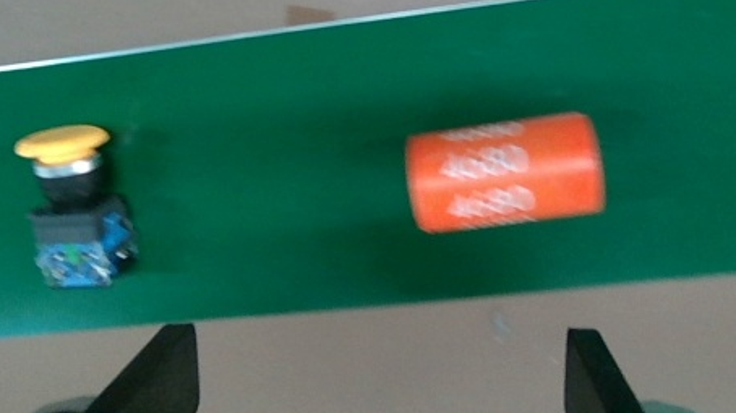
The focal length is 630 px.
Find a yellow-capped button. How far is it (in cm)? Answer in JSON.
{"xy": [62, 146], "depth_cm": 31.1}
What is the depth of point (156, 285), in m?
0.33
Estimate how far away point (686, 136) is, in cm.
30.1
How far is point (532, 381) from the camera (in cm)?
41.0
